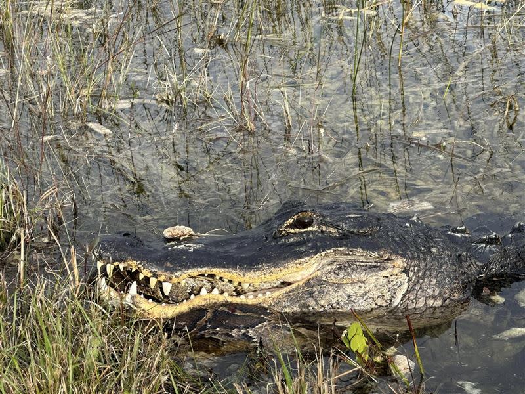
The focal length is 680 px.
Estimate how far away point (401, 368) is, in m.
3.966
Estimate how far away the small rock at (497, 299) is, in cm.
475.8
